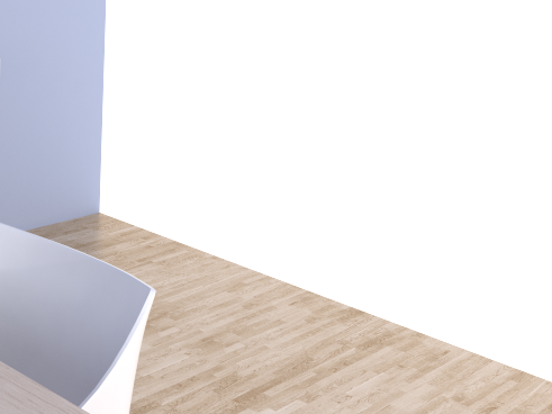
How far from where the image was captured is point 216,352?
3207 millimetres

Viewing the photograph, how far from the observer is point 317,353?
327cm

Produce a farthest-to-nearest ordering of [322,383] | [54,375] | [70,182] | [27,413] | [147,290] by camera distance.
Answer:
[70,182] > [322,383] > [54,375] > [147,290] > [27,413]

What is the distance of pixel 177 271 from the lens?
3.85 m

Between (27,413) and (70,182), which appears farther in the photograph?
(70,182)

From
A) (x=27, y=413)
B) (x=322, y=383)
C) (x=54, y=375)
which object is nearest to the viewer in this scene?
(x=27, y=413)

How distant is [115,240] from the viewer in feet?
13.5

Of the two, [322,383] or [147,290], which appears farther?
[322,383]

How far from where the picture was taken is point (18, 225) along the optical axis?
13.5 feet

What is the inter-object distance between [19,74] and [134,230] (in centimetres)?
83

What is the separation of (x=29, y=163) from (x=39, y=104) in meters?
0.25

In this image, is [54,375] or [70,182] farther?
[70,182]

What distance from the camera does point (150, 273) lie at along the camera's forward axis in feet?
12.5

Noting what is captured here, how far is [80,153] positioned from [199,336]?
132cm

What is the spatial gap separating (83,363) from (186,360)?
1.40m

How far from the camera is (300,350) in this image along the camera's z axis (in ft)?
10.8

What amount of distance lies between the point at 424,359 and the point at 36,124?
1.84m

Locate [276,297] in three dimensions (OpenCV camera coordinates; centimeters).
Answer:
(0, 33, 368)

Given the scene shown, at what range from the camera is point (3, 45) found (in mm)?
3825

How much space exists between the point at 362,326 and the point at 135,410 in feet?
3.23

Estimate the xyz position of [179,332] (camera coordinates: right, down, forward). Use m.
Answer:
(-0.32, 0.41, 3.33)

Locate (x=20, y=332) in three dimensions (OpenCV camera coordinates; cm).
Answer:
(-47, 23, 183)

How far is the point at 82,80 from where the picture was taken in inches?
165
